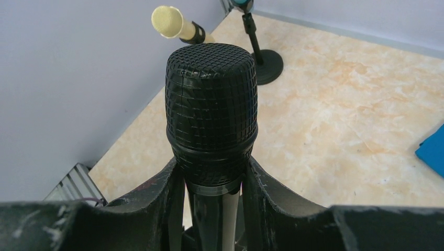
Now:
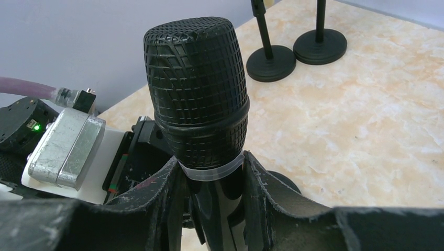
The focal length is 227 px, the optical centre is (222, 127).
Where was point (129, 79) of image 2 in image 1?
[106, 129]
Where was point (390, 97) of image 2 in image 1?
[322, 104]
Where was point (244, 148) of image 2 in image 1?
hidden
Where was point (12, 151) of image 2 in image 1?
out of view
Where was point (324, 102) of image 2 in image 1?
[276, 118]
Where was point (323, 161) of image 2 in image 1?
[285, 169]
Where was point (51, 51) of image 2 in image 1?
[30, 133]
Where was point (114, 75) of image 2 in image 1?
[91, 131]
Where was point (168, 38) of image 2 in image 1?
moved
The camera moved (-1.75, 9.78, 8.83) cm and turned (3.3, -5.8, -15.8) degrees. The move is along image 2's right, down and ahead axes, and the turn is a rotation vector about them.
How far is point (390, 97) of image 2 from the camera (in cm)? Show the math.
Match in image 1: (322, 104)
Lens distortion: small
Without the rotation = (322, 104) rotated by (-3.3, 5.8, 15.8) degrees = (351, 149)
Disparity in y = 149 - 97 = 52 px
Pixels from centre = 149 - 127 = 22 px
Depth = (focal length * move down - pixels from centre * move ahead) / disparity = (227 * 9.78 - 22 * 8.83) / 52 = (2220.06 - 194.26) / 52 = 2025.8 / 52 = 39.0 cm
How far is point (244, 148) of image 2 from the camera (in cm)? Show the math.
Match in image 1: hidden, so can't triangulate
Depth ~ 41.2 cm
